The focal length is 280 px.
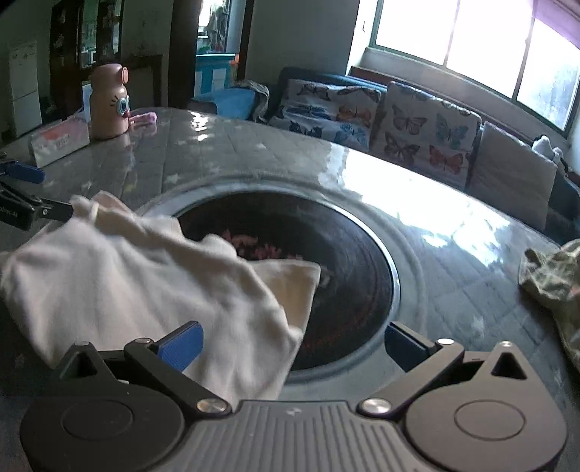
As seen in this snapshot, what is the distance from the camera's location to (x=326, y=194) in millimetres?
356

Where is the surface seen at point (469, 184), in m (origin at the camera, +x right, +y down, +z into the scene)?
(1.084, -0.332, 1.425)

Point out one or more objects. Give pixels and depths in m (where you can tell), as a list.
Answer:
- dark round inset (339, 258): 0.264 m
- patterned cloth (565, 282)

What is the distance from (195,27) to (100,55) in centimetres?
108.2

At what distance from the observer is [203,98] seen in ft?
4.341

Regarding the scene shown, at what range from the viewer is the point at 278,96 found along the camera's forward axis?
1.728 m

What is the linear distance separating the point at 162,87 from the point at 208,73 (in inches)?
33.71

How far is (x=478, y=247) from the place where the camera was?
31.7 cm

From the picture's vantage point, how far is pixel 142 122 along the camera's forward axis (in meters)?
0.507

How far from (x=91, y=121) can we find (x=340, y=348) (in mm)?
570

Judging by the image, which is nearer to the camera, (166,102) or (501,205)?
(501,205)

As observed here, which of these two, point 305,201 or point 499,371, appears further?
point 305,201

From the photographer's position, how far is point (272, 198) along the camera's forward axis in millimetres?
331

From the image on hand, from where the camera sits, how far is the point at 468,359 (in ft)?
0.239

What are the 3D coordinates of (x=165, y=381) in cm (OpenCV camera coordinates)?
(-3.3, 3.8, 6.1)

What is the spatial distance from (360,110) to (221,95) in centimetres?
81.7

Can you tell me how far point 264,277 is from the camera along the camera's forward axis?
205 mm
